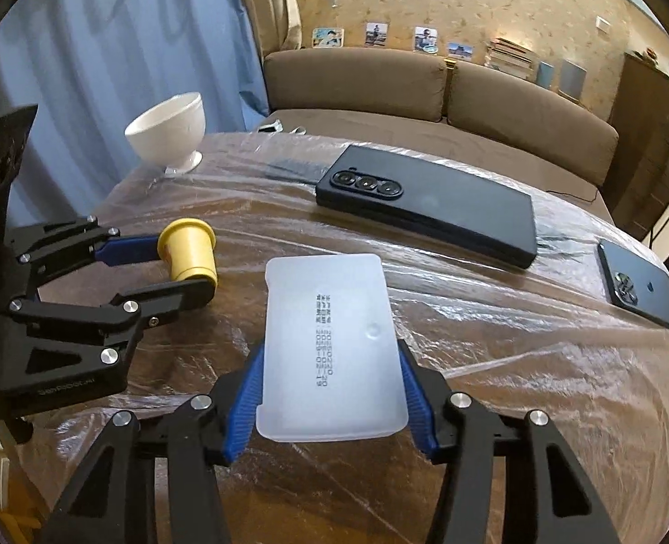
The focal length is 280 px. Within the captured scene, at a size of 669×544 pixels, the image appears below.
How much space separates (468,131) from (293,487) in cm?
135.3

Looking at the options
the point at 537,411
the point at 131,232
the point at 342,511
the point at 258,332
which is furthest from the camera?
the point at 131,232

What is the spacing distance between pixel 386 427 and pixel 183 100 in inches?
12.74

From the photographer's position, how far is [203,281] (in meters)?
0.134

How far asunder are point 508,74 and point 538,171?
19.10 inches

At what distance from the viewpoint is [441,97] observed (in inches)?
39.54

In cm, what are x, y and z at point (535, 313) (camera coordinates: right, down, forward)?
(11.5, 2.3, 12.8)

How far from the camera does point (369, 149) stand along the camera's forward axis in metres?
0.205

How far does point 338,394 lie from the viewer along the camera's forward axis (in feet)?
0.317

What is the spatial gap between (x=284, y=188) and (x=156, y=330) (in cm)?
13.3

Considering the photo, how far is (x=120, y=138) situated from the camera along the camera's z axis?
585 mm

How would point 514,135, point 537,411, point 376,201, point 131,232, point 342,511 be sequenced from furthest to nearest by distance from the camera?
point 514,135 > point 131,232 > point 376,201 > point 342,511 > point 537,411

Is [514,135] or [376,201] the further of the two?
[514,135]

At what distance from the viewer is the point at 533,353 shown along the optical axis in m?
0.116

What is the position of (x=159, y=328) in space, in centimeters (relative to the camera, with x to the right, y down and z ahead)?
(-10.3, 3.3, 13.9)

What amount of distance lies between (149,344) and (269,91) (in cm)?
144.6

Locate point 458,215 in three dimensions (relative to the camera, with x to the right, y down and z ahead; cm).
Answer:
(7.6, -3.5, 15.7)

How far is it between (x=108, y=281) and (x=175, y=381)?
4.48 inches

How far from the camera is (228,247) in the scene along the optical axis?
0.562 ft

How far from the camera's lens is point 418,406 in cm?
8.0

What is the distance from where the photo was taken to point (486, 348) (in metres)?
0.121

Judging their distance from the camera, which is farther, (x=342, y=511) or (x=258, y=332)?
(x=258, y=332)

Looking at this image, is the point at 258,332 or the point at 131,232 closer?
the point at 258,332
